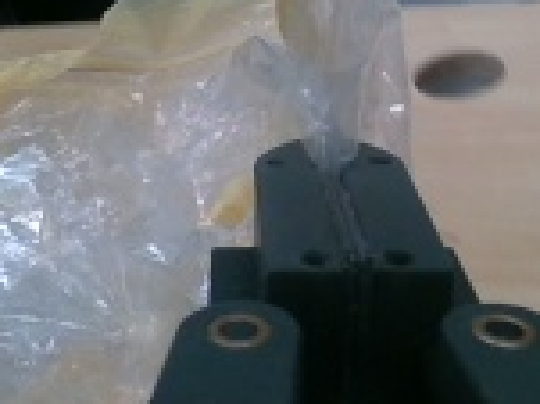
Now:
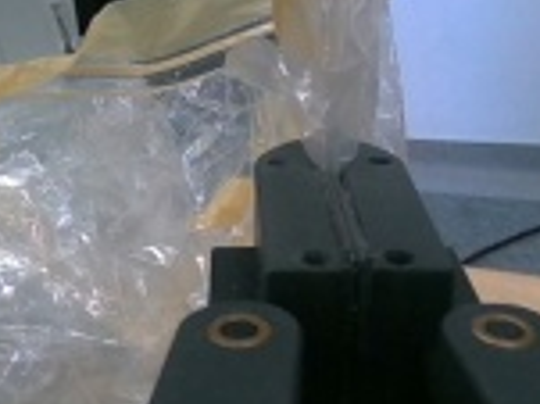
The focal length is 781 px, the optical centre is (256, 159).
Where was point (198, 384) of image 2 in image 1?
on the gripper
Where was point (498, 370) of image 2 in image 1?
on the gripper
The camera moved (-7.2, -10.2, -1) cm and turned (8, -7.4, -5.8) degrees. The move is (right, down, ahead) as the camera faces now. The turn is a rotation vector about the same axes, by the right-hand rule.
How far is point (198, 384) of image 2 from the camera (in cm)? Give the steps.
In image 1: it moves with the camera, so can't triangulate
Estimated depth ≈ 6.4 cm
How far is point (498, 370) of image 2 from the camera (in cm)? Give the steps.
In image 1: it moves with the camera, so can't triangulate
Estimated depth ≈ 6.6 cm
